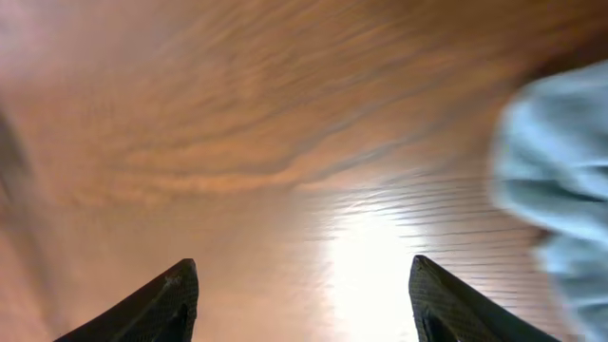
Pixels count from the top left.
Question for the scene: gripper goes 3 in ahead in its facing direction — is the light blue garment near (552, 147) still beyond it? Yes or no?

no

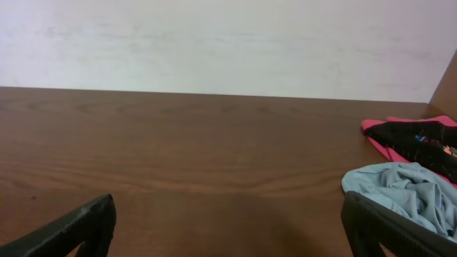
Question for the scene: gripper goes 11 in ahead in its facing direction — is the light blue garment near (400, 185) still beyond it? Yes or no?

no

